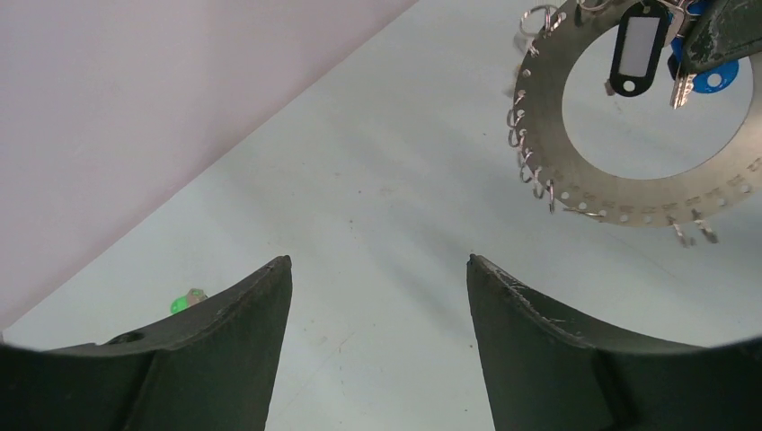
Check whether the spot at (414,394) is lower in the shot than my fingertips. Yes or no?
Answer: Yes
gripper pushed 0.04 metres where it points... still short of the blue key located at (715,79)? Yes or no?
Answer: Yes
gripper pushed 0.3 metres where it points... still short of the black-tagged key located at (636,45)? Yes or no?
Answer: No
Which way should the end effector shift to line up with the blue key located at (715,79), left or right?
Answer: Right
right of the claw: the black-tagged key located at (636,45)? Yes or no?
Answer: Yes
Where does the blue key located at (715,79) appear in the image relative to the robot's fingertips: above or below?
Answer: Above
